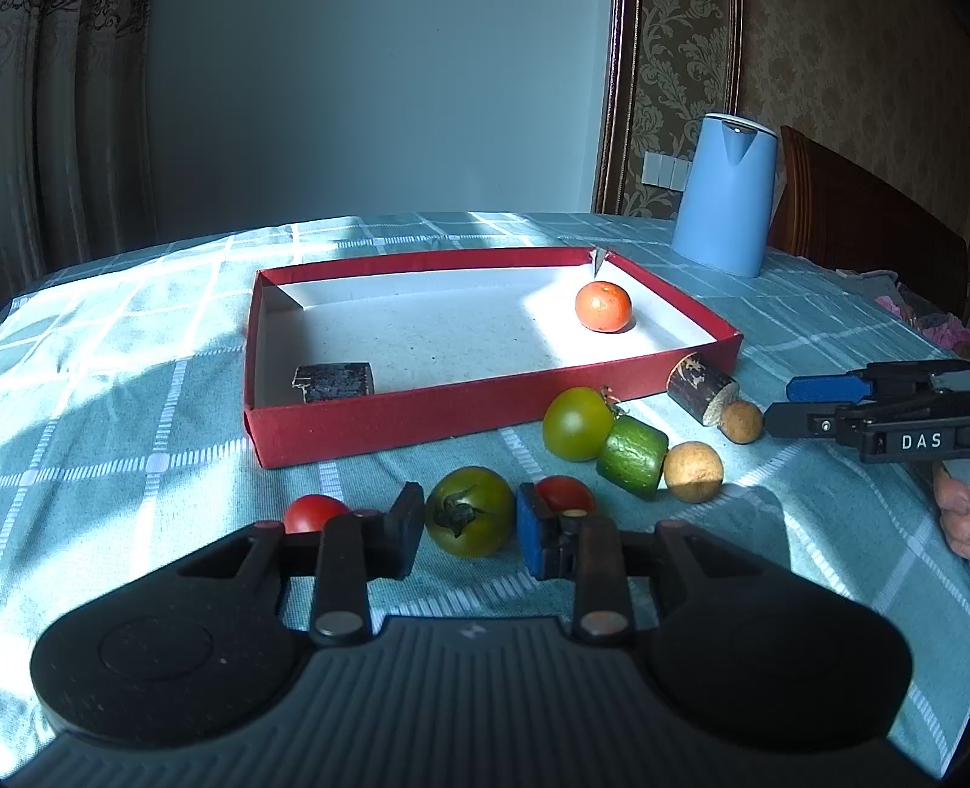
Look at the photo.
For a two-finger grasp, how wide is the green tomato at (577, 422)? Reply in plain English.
To fit around the green tomato at (577, 422), the fingers should spread 3.0 centimeters.

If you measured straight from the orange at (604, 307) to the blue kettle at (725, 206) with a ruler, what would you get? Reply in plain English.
The distance from the orange at (604, 307) to the blue kettle at (725, 206) is 38.2 centimeters.

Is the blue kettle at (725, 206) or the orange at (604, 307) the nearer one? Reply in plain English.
Depth-wise, of the blue kettle at (725, 206) and the orange at (604, 307), the nearer is the orange.

